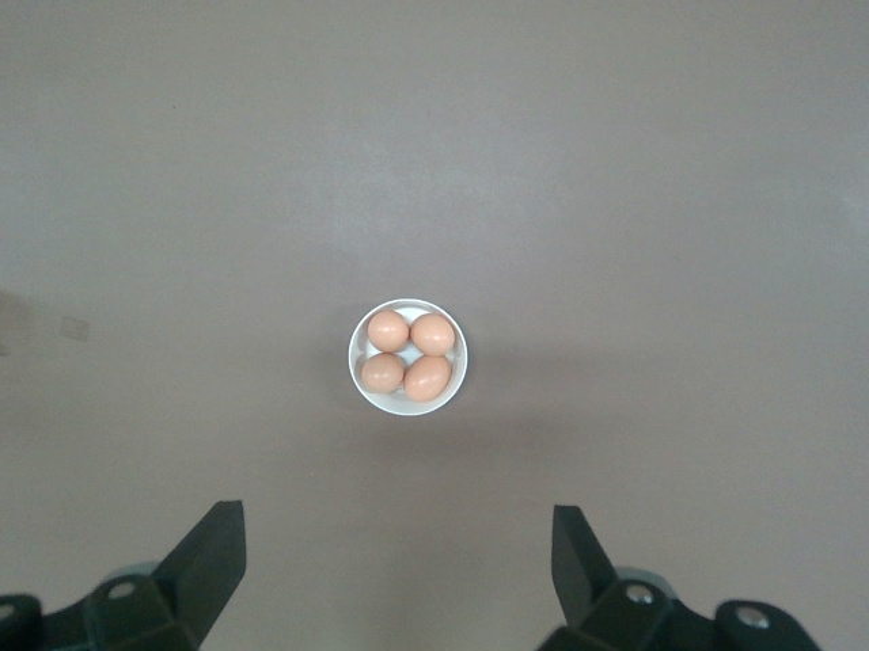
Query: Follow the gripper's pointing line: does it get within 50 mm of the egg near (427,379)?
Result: yes
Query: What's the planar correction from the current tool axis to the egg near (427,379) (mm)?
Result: right 3 mm, then down 34 mm
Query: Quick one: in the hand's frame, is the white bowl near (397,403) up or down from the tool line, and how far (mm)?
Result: down 61 mm
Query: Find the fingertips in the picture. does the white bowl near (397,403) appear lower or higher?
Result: higher
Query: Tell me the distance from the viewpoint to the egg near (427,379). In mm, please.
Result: 529 mm
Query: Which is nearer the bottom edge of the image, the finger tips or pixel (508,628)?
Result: pixel (508,628)
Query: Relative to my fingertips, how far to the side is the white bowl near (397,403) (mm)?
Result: left 27 mm
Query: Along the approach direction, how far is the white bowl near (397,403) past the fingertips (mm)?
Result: 368 mm
